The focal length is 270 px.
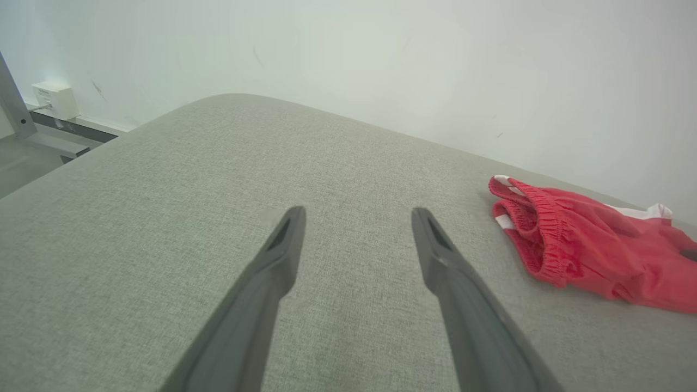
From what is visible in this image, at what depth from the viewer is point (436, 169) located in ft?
1.14

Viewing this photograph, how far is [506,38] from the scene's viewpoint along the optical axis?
1.623 feet

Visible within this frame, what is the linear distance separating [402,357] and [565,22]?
0.64 metres

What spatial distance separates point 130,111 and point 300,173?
751 mm

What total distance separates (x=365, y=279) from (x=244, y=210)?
0.389ft

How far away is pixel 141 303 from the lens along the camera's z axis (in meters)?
0.16

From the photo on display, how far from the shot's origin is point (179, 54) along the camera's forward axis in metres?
0.61

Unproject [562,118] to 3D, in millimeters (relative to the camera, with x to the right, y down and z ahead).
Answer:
(462, -190, 556)

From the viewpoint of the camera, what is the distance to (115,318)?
15.0cm

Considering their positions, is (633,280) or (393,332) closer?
(393,332)

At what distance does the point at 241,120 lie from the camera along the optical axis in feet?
1.18

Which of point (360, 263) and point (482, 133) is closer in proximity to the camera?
point (360, 263)

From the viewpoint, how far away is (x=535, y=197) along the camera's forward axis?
9.43 inches

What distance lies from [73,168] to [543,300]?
44.3cm

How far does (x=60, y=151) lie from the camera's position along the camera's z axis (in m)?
0.63

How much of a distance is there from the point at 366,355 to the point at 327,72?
0.58m

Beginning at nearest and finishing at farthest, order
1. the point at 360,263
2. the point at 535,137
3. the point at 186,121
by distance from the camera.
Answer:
the point at 360,263 < the point at 186,121 < the point at 535,137

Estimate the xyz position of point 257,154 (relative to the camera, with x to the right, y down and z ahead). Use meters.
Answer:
(-0.102, -0.057, 0.291)

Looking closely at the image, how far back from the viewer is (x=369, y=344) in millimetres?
167

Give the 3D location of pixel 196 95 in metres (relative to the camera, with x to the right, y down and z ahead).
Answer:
(-0.390, -0.282, 0.657)

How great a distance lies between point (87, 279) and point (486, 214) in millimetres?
343

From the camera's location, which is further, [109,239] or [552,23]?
[552,23]

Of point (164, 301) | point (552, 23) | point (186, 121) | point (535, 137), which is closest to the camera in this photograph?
point (164, 301)
